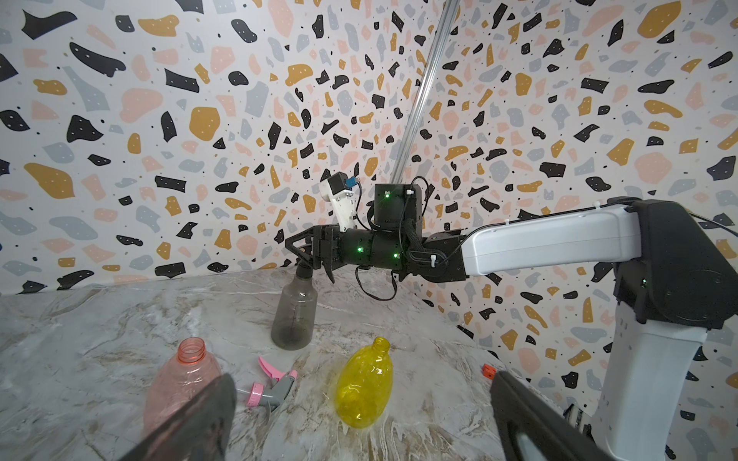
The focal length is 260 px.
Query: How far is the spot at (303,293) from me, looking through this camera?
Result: 48.3 cm
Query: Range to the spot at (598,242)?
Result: 28.8 cm
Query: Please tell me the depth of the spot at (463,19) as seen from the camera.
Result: 77.9 cm
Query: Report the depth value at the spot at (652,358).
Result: 28.9 cm
